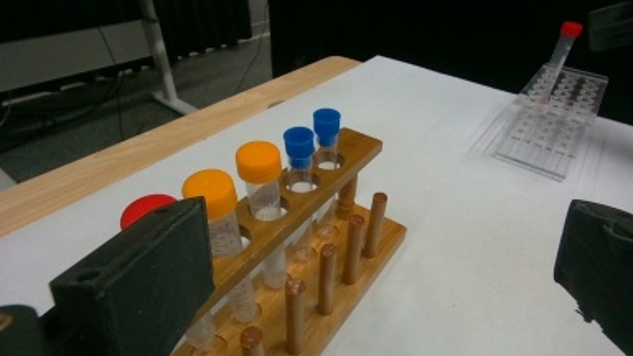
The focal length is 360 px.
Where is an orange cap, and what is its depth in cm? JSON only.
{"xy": [210, 185], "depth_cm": 14.7}
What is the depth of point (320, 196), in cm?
21.3
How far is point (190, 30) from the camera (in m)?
2.170
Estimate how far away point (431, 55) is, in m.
1.164
